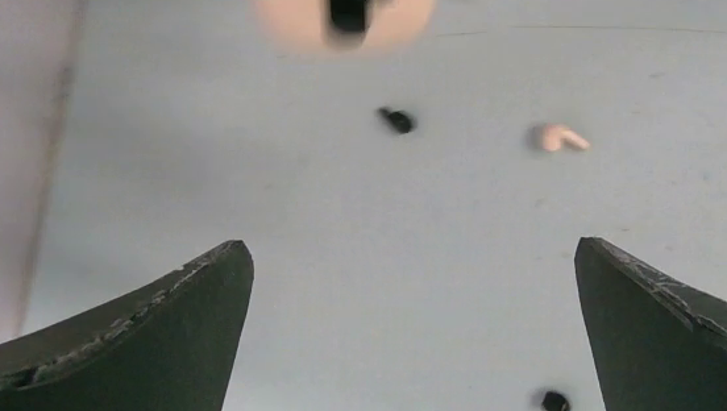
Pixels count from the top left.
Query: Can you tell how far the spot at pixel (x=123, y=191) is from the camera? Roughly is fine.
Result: 53 centimeters
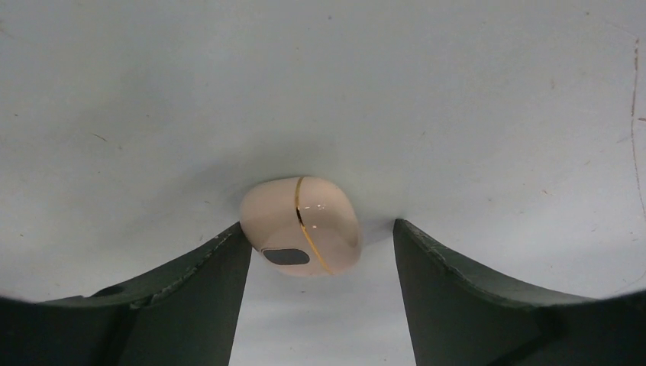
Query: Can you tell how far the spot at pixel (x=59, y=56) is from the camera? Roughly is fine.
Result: 10 centimeters
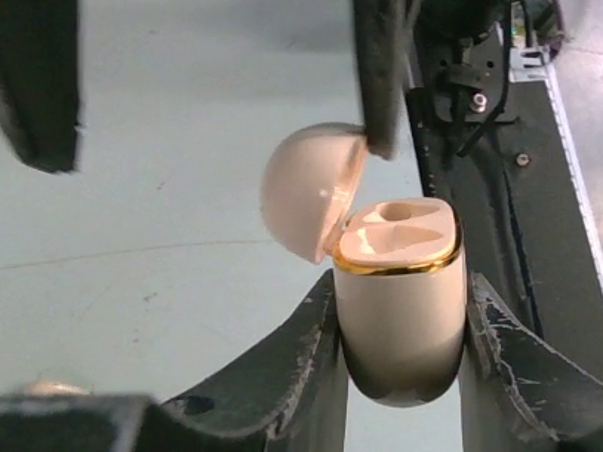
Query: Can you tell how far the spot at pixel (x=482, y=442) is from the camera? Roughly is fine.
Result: 9 centimeters
